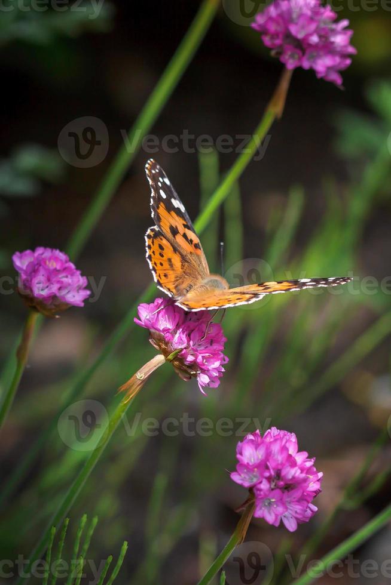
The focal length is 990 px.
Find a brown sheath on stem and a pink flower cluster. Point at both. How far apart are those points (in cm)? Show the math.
Brown sheath on stem: pixel (280, 94), depth ≈ 27.0 cm
Pink flower cluster: pixel (277, 477), depth ≈ 21.5 cm
Gap in the image plane ≈ 9.5 cm
Depth gap = 27.0 - 21.5 = 5.5 cm
Total distance = √(gap in the image plane² + depth gap²) = √(9.5² + 5.5²) = 11.0 cm
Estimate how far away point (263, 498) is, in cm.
21.0
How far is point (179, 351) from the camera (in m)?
0.228
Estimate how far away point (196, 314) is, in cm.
24.1
